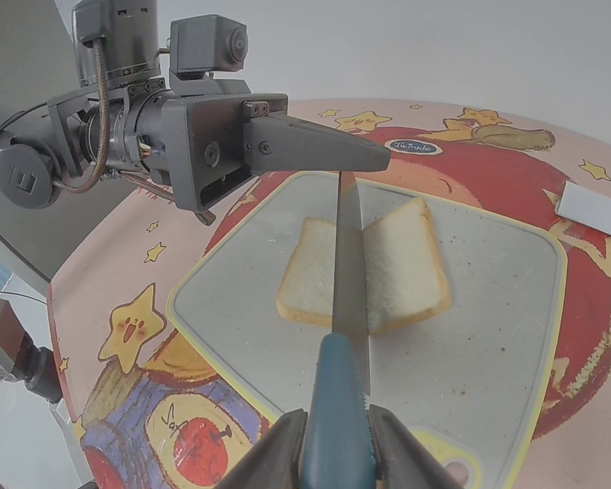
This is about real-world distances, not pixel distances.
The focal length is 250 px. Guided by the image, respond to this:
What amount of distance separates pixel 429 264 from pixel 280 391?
112mm

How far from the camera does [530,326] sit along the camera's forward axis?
0.331 feet

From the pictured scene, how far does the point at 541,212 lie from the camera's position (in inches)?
6.06

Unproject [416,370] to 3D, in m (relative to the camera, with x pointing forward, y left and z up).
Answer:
(0.109, -0.055, -0.063)

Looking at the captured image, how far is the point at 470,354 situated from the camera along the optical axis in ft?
0.343

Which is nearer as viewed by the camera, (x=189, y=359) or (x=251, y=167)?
(x=251, y=167)

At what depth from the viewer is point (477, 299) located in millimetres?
124

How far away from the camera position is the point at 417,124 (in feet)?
0.992

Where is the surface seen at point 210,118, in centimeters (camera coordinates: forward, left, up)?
(10.3, 4.2, 5.5)

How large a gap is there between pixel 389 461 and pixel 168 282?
8.99 inches

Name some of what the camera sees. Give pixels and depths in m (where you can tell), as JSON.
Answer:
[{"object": "bread", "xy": [409, 264], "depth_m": 0.142}, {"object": "cutting board", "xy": [495, 317], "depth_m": 0.112}, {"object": "knife", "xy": [350, 278]}]

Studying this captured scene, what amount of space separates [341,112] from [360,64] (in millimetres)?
102

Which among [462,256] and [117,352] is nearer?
[462,256]

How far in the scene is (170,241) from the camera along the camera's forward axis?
0.883 feet

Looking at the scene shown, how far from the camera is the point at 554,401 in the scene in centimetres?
7.3

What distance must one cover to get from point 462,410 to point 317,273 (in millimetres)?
112

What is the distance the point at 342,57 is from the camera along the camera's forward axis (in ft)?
1.302

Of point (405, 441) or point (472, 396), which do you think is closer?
point (405, 441)
